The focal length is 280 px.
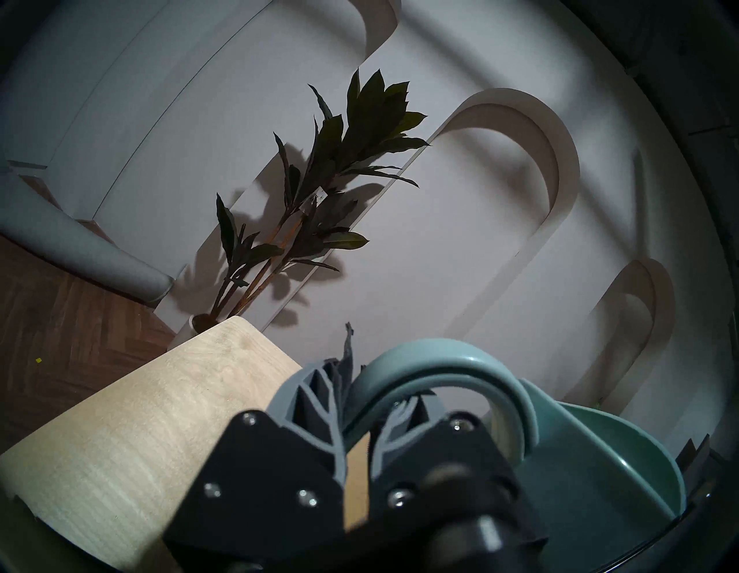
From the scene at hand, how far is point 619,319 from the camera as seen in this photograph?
1745 millimetres

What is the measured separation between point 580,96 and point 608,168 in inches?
18.05

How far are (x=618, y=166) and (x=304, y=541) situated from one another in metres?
2.173

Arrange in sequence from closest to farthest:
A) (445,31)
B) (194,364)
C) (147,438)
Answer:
(147,438)
(194,364)
(445,31)

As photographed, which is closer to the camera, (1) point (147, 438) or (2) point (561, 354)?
(1) point (147, 438)

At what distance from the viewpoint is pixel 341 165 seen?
117.6 cm

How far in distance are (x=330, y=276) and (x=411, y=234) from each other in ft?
1.741

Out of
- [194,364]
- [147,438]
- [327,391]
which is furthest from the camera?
[194,364]

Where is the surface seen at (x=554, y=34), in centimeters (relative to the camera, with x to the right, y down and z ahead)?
(112.9, -153.8, 129.1)

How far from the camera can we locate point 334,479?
6.2cm

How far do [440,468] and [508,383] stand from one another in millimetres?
46

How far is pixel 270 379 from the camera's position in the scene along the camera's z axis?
1.302ft

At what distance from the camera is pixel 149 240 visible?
4.858 ft

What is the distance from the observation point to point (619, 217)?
1436mm

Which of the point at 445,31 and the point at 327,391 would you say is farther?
the point at 445,31

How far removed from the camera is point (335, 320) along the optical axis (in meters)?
1.637

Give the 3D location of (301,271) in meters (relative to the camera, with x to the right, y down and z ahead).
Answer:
(-0.347, -0.086, 1.445)

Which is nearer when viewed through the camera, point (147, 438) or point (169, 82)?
point (147, 438)

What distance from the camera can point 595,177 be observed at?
55.32 inches

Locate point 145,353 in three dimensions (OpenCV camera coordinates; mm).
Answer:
(-973, 287, 1101)

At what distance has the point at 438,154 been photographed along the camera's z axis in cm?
157.4

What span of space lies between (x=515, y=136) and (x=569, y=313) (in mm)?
1093

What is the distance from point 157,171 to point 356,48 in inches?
53.19
